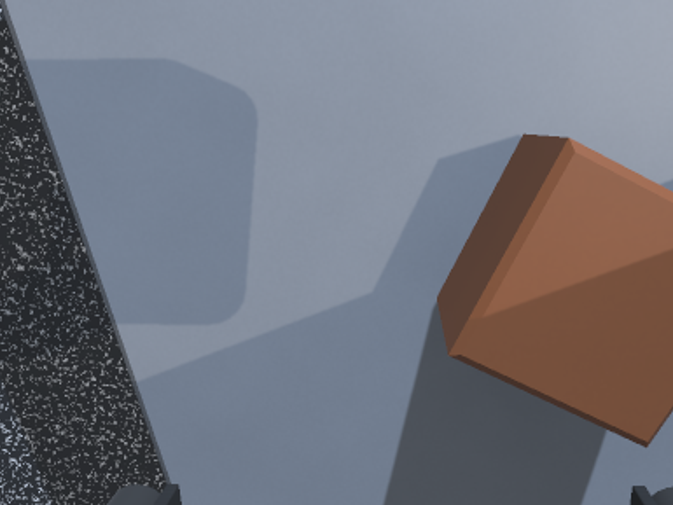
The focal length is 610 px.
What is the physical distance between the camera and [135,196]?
114 mm

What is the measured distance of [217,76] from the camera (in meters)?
0.108

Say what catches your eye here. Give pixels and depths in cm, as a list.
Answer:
- cube (596, 287): 7.6 cm

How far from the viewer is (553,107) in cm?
10.3

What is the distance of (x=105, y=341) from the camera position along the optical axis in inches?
35.39

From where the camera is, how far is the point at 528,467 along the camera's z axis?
116 mm

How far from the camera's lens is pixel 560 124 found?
0.339ft

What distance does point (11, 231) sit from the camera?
880mm

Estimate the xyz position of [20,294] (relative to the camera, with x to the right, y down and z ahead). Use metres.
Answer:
(-0.443, 0.064, 0.897)

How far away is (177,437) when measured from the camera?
123 mm

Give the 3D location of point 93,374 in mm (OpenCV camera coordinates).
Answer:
(-354, 184, 912)
